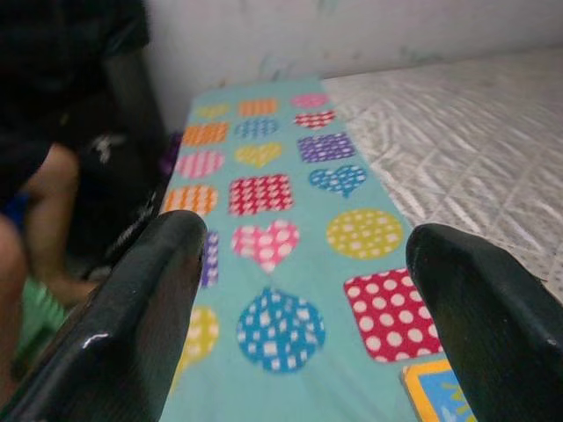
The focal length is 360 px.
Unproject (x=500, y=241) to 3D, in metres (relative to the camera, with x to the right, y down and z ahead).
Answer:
(0.356, 0.051, 0.579)

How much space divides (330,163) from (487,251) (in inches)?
31.24

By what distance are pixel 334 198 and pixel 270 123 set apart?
439 millimetres

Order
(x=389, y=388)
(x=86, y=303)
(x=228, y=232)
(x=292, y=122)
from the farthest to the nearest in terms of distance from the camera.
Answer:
1. (x=292, y=122)
2. (x=228, y=232)
3. (x=389, y=388)
4. (x=86, y=303)

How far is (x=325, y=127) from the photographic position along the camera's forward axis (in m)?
1.019

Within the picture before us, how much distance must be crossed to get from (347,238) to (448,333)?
553mm

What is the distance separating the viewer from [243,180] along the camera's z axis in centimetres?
82.9

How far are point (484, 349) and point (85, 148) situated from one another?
48.17 inches

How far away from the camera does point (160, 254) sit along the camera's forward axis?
2.92 inches

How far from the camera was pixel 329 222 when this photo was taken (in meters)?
0.673

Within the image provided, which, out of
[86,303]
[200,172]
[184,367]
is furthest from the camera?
[200,172]

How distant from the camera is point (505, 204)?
0.652m

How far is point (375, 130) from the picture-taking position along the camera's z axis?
38.22 inches

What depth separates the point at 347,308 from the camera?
51.0 cm

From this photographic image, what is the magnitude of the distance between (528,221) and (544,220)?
1.01 inches

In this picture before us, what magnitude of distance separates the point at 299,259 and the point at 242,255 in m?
0.102

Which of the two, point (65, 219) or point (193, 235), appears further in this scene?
point (65, 219)

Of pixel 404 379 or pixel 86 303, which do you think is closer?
pixel 86 303

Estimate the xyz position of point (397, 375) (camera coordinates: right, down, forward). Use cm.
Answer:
(13.4, 19.5, 41.8)

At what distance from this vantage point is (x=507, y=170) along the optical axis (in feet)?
2.431

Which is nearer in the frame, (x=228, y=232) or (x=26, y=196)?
(x=228, y=232)

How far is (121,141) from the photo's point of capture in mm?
1106

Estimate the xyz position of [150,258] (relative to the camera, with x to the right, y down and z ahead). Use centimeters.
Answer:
(-2.7, 1.0, 7.2)
